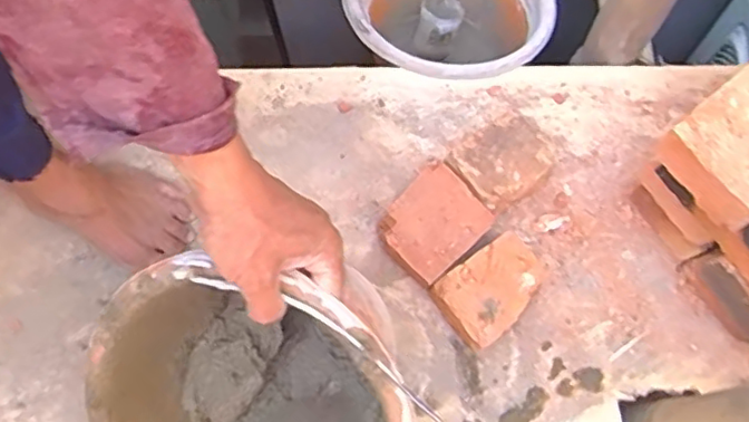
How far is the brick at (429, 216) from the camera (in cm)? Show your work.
Edge pixels: (468, 187), (395, 259)
Actual size ≈ 10.7 cm
Size in pixels = sqrt((468 - 395)^2 + (259 - 187)^2) = 103 px
Focal length ≈ 680 px
Distance = focal length * actual size / size in pixels = 680 * 10.7 / 103 = 70.6 cm
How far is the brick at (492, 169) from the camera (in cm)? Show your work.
Edge pixels: (469, 187), (537, 126)
Actual size ≈ 9.9 cm
Size in pixels = sqrt((537 - 469)^2 + (187 - 126)^2) = 91 px
Distance = focal length * actual size / size in pixels = 680 * 9.9 / 91 = 74.0 cm
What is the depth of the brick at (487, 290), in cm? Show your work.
Edge pixels: (450, 324), (535, 254)
Actual size ≈ 11.3 cm
Size in pixels = sqrt((535 - 450)^2 + (324 - 254)^2) = 110 px
Distance = focal length * actual size / size in pixels = 680 * 11.3 / 110 = 69.9 cm
